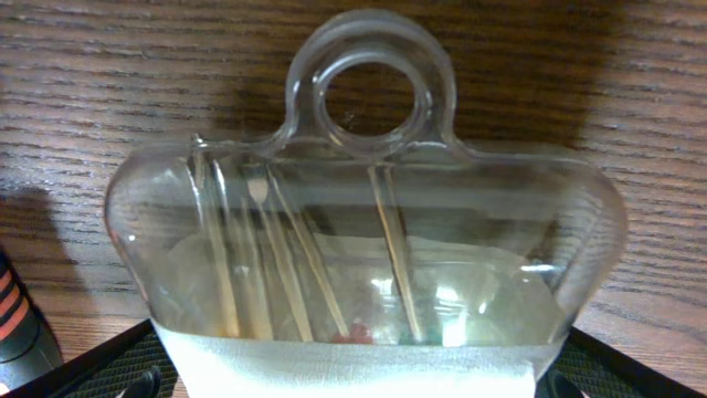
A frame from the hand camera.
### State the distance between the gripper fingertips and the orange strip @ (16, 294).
The separation between the fingertips and the orange strip @ (16, 294) measures 0.082 m.

